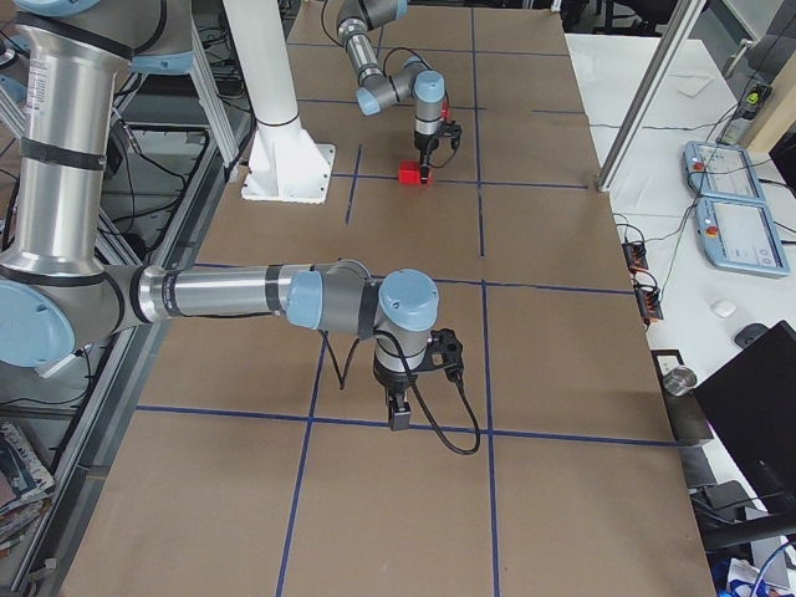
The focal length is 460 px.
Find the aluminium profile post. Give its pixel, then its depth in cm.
(687, 19), 101.5 cm
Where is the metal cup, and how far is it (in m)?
(678, 381), 1.087 m
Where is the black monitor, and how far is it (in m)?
(751, 399), 0.855 m
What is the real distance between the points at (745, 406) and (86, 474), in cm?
210.2
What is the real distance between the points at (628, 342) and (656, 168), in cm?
86.7
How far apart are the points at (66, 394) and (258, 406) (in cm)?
127.7
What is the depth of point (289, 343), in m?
1.131
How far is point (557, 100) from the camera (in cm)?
172.5
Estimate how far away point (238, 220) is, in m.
1.366
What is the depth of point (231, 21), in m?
1.070
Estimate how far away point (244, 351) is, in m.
1.121
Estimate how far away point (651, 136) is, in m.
1.776
